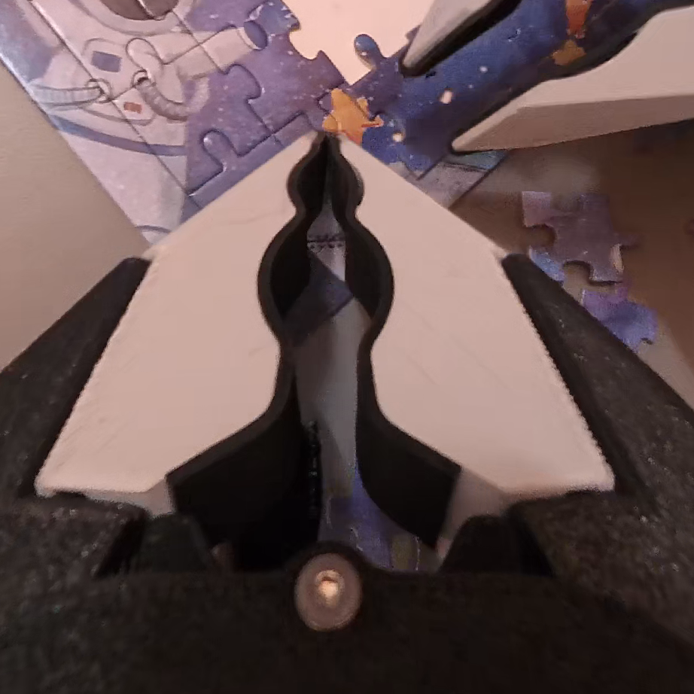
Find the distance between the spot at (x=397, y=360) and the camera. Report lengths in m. Around 0.081 meters
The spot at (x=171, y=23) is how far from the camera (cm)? Around 14.3 centimeters
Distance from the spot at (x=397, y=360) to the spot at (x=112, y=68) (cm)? Around 11.4 centimeters
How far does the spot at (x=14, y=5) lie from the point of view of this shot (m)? Around 0.132 meters
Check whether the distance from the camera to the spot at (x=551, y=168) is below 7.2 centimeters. No
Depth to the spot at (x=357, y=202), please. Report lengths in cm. Around 10.6 centimeters
